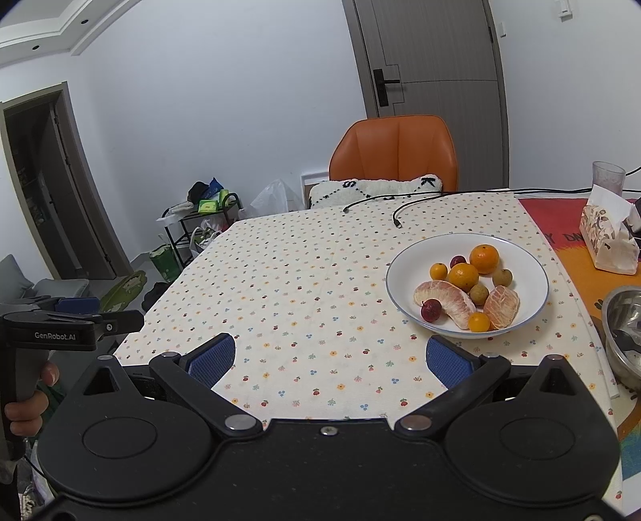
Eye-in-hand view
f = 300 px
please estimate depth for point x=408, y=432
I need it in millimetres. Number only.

54

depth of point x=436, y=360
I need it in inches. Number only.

4.6

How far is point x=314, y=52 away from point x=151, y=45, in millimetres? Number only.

1301

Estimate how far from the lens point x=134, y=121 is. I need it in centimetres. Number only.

184.1

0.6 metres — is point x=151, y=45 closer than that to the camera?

no

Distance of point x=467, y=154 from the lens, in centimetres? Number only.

162.7

